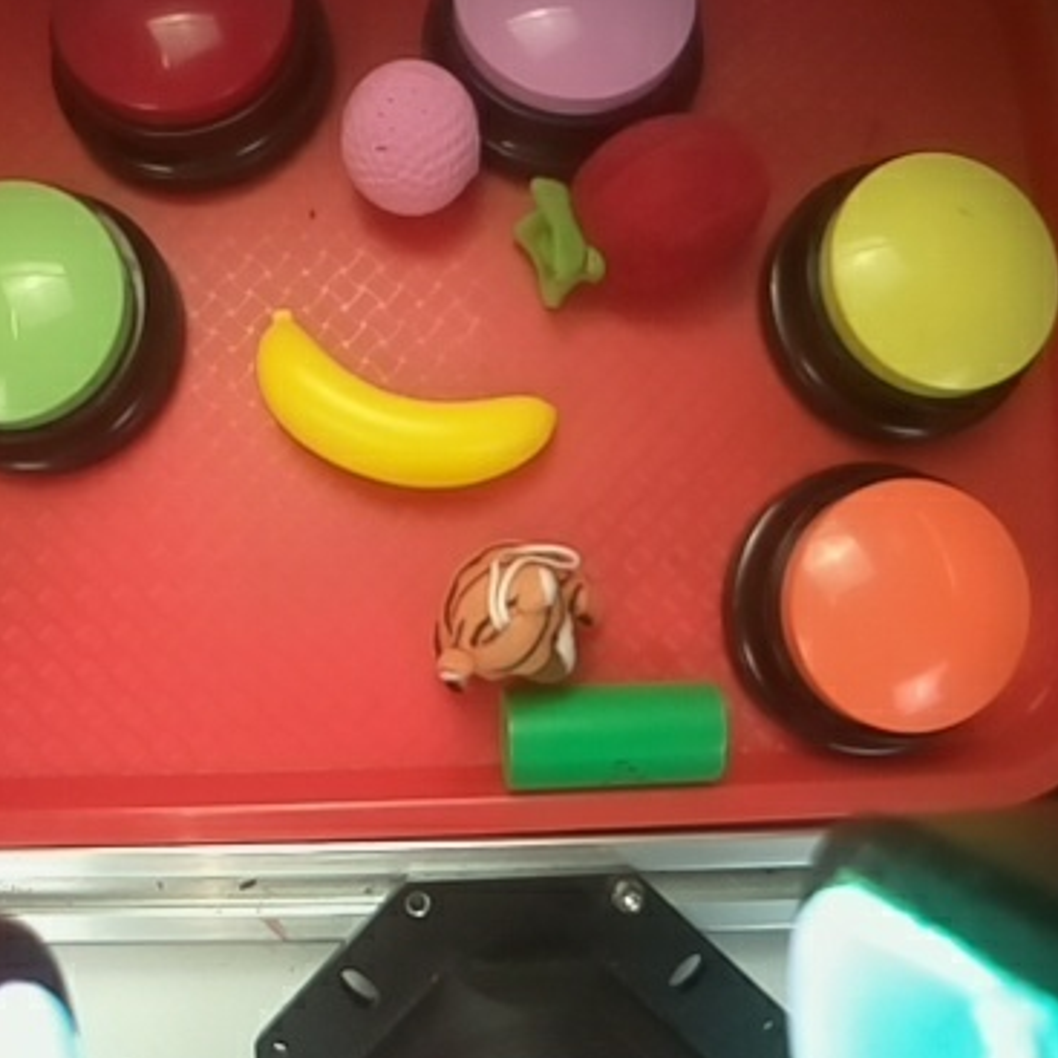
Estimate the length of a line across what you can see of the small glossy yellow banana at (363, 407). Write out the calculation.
True size ≈ 8.2 cm
Opposite edges: (258, 372), (525, 463)
Apparent size = √((525 - 258)² + (463 - 372)²) = 282 px
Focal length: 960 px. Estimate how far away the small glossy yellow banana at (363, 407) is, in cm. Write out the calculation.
Distance from the camera = focal length × true size / apparent size = 960 × 8.2 / 282 = 27.9 cm
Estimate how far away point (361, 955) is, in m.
0.272
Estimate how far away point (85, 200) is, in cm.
27.2
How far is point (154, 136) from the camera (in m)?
0.271
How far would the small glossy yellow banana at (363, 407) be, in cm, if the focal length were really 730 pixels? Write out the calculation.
Distance from the camera = focal length × true size / apparent size = 730 × 8.2 / 282 = 21.2 cm
